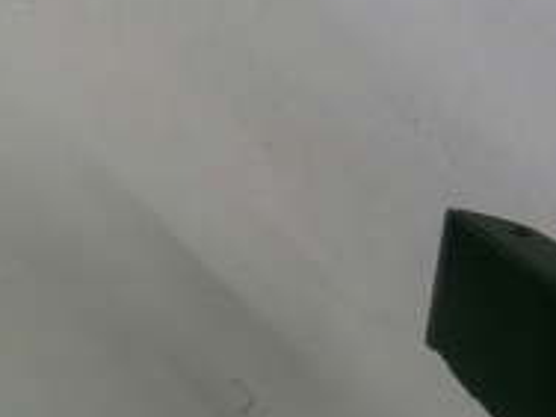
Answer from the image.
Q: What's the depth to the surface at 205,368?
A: Roughly 15 centimeters
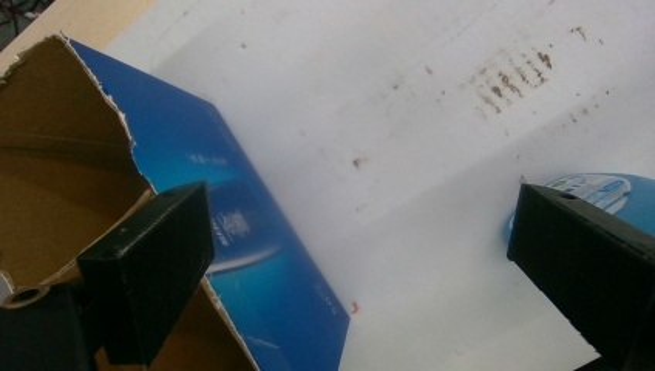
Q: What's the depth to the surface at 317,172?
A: Roughly 31 centimeters
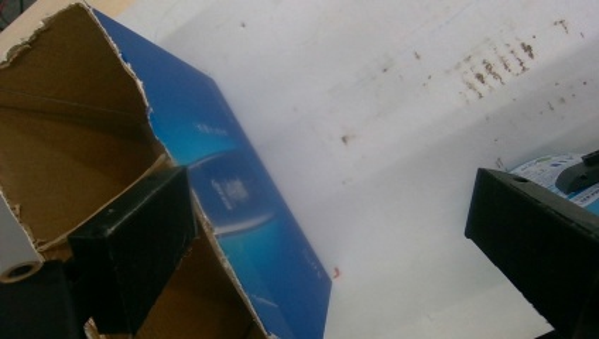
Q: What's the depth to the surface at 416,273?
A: Roughly 30 centimeters
